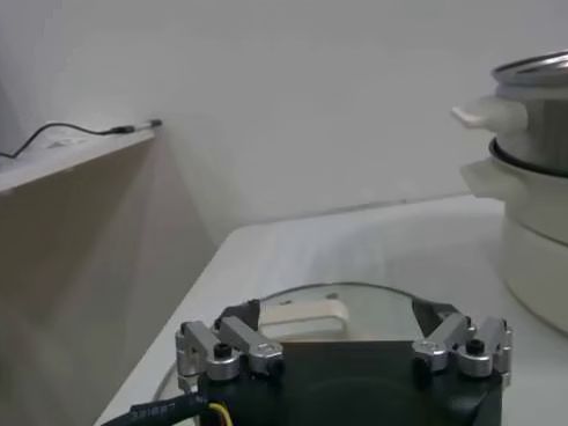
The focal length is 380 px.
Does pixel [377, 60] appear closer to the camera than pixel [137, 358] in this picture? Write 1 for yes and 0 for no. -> 1
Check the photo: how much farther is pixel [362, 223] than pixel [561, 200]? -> Around 36.7 cm.
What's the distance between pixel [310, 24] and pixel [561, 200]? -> Around 47.2 cm.
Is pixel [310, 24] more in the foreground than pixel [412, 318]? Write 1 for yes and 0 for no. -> 0
